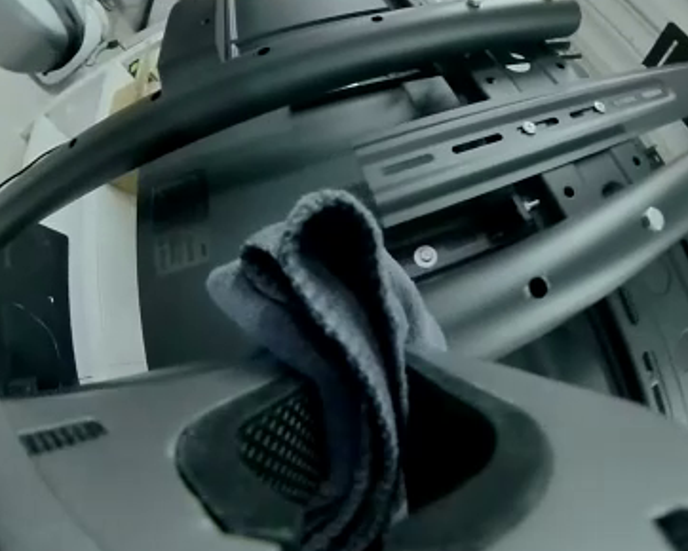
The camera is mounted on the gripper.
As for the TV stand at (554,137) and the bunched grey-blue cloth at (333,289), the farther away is the TV stand.
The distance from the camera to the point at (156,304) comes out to 231 mm.
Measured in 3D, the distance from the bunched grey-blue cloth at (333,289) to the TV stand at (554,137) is 219 mm.
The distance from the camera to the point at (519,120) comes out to 179 mm.
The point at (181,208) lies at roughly 247 mm from the camera.
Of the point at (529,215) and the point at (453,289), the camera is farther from the point at (529,215).
